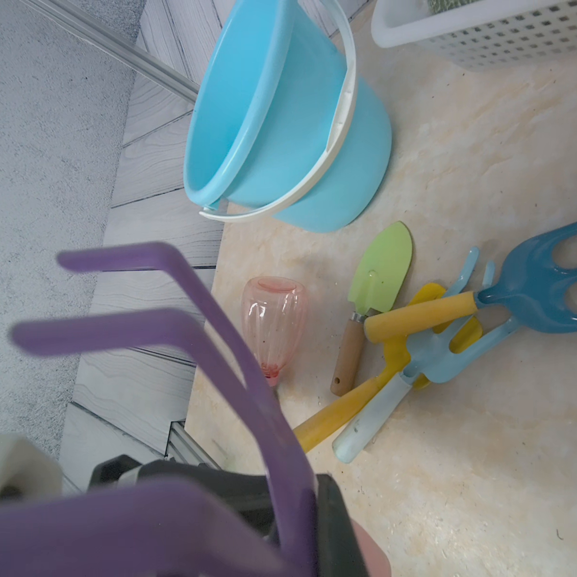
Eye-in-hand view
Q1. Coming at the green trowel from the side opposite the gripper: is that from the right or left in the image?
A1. right

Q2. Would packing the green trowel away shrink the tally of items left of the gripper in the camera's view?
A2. no

